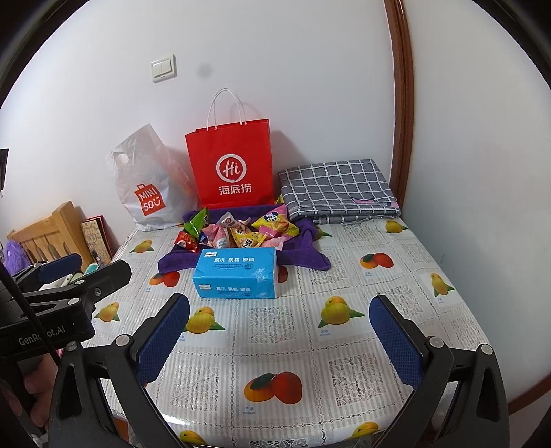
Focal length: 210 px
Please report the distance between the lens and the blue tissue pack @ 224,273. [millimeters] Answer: 369
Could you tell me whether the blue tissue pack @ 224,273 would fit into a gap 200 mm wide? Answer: yes
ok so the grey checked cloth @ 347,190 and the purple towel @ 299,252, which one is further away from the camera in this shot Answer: grey checked cloth
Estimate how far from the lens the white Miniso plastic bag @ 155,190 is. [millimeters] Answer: 534
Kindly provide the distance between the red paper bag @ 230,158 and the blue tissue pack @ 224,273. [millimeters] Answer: 325
